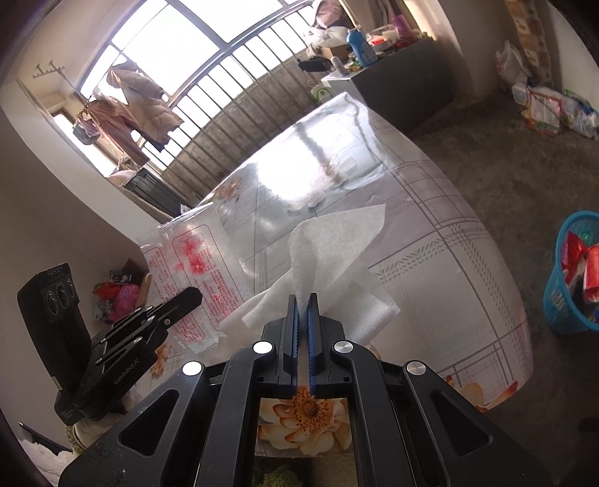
(1) When you look at this picture and think about how far things are from the camera, which would you say is nearer, the spot at pixel (479, 144) or the spot at pixel (382, 346)?
[A] the spot at pixel (479, 144)
[B] the spot at pixel (382, 346)
Solution: B
(2) Please report the distance between the lens and the spot at pixel (373, 71).
[A] 111 cm
[B] 167 cm
[C] 49 cm
[D] 74 cm
Solution: D
(3) Quick check: how far is the spot at pixel (331, 150) from the spot at pixel (373, 71)?
[A] 162 cm
[B] 76 cm
[C] 342 cm
Solution: B
(4) What's the camera's distance to the spot at pixel (116, 162)?
[A] 179 cm
[B] 285 cm
Solution: A
(5) Please tell me the depth of the spot at pixel (163, 308) as seen from the camera.
[A] 15 cm
[B] 32 cm
[C] 7 cm
Solution: A
(6) i need the depth for the spot at pixel (331, 150)
[A] 15 cm
[B] 32 cm
Solution: B
(7) Between the spot at pixel (479, 144) and the spot at pixel (116, 162), how far is it?
[A] 150 cm
[B] 309 cm
[C] 638 cm
[D] 73 cm
Solution: B
(8) Between the spot at pixel (382, 346) and the spot at pixel (163, 308), how far is it?
[A] 17 cm
[B] 8 cm
Solution: A
